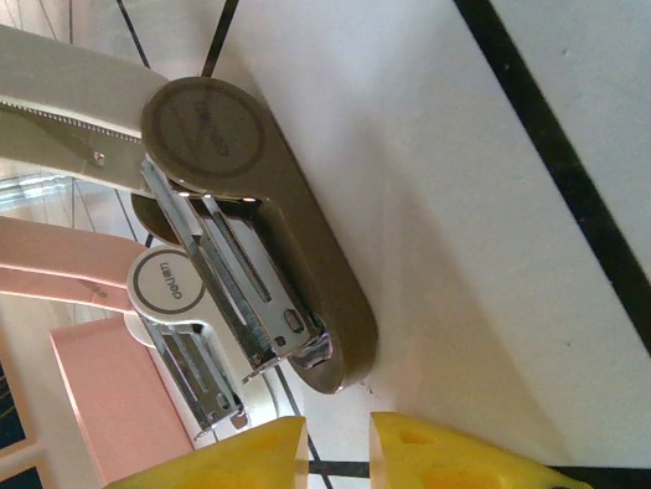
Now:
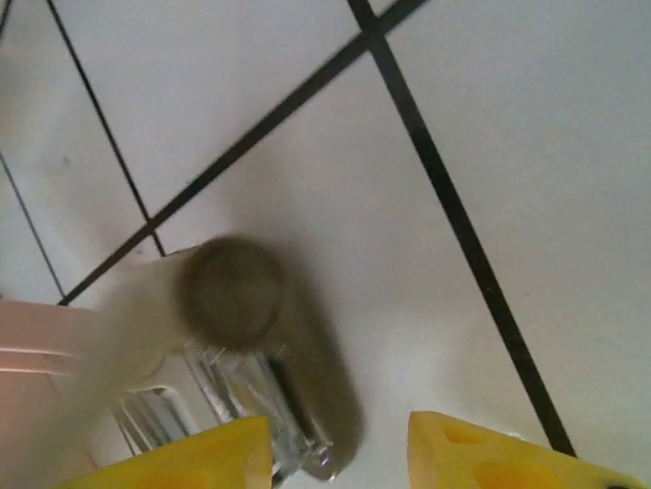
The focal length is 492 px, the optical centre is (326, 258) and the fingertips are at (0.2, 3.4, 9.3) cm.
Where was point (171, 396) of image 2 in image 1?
[209, 334]
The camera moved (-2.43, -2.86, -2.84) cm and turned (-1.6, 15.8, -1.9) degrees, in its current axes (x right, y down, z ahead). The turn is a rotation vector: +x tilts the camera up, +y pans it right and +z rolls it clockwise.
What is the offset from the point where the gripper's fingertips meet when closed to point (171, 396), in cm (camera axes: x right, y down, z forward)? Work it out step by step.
Match in image 1: (209, 334)
Lens distortion: small
With the camera's turn undone = (209, 334) rotated by (1.6, -15.8, 1.9) degrees = (50, 321)
Parallax in x = 50 - 171 = -121 px
Pixels from centre = 50 - 326 = -276 px
Depth = (focal length * move right - pixels from centre * move ahead) / parallax = (492 * (-2.43) - (-276) * (-2.84)) / (-121) = (-1195.56 - 783.84) / (-121) = -1979.4 / (-121) = 16.4 cm
Right of the camera = (x - centre x) * depth / focal length = (171 - 326) * 16.4 / 492 = -5.2 cm
Down from the camera = (y - centre y) * depth / focal length = (396 - 258) * 16.4 / 492 = 4.6 cm
Offset = (right, down, depth) - fingertips = (-5.2, 4.6, 16.4) - (0.2, 3.4, 9.3) = (-5.4, 1.2, 7.1) cm
Between the fingers? no
